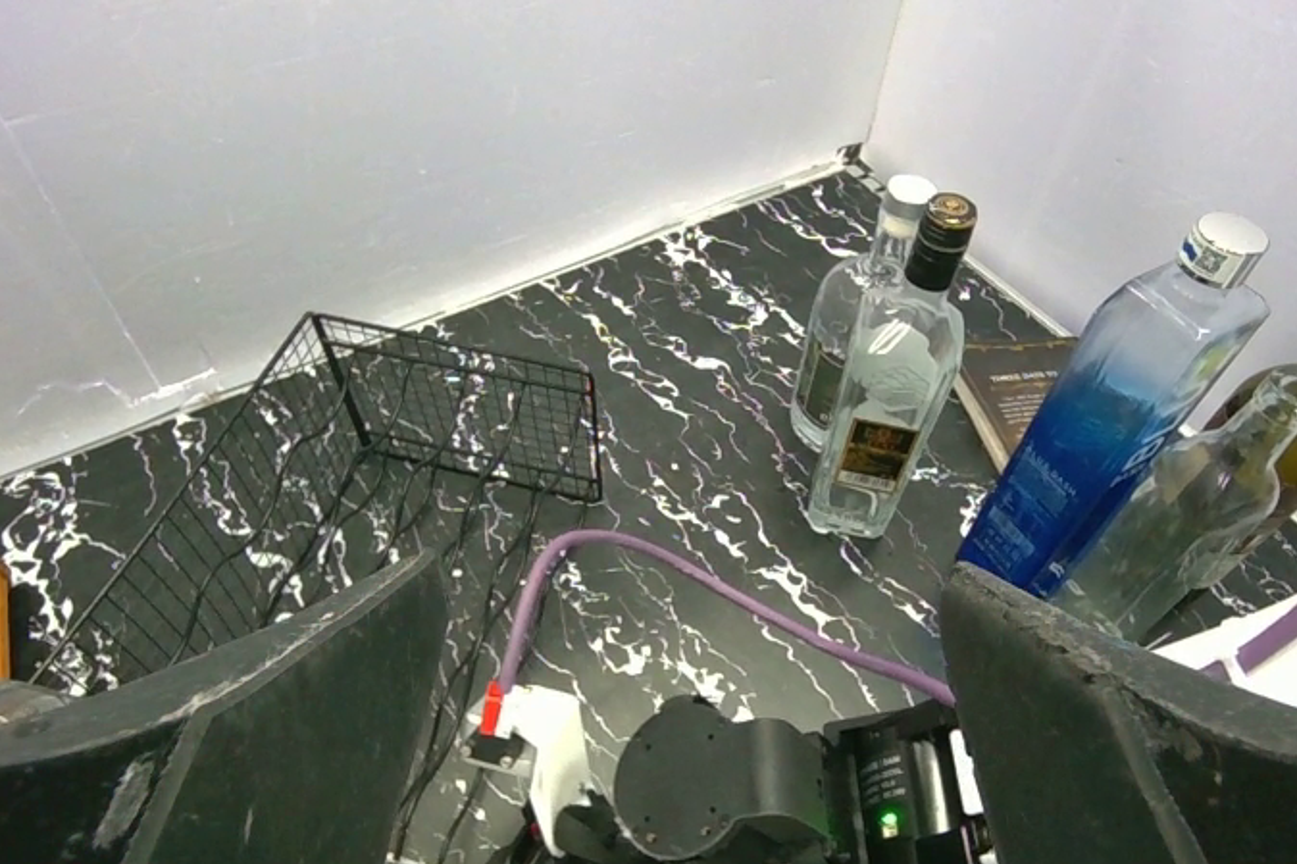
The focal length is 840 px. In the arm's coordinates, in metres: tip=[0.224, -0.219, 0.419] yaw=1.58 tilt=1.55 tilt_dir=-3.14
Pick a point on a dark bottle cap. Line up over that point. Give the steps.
Dark bottle cap: at (951, 212)
Where the gripper would land: (645, 851)
Gap right in the picture ≈ 0.150 m
Gap up in the picture ≈ 0.307 m
Picture right, in the arm's axes = (cos(yaw), sin(yaw)) = (cos(1.58), sin(1.58)) = (-0.009, 1.000)
Picture up, in the arm's axes = (-sin(yaw), cos(yaw)) = (-1.000, -0.009)
Move = gap right * picture right + gap up * picture up = 0.150 * (-0.009, 1.000) + 0.307 * (-1.000, -0.009) = (-0.308, 0.147) m
Goal = tip + move = (0.224, -0.219) + (-0.308, 0.147) = (-0.084, -0.072) m
Distance to move = sqrt((-0.308)^2 + 0.147^2) = 0.341 m
Lined up to begin with (within 0.02 m)? 0.341 >= 0.02, so no
